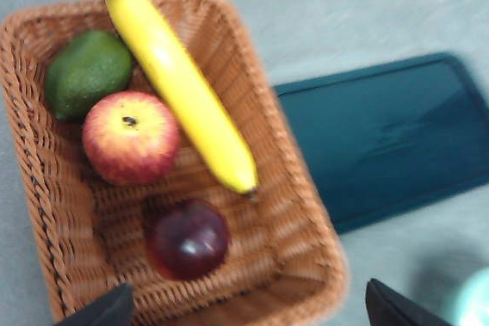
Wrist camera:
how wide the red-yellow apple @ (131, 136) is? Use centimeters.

Best guess: 6.8 cm.

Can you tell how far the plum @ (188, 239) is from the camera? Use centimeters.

I'd say 26.1 cm.

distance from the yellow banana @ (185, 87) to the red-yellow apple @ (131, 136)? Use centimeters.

Estimated: 7.0 cm.

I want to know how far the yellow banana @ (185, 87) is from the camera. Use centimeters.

It's 31.3 cm away.

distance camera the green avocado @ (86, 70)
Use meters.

I'd estimate 0.293 m.

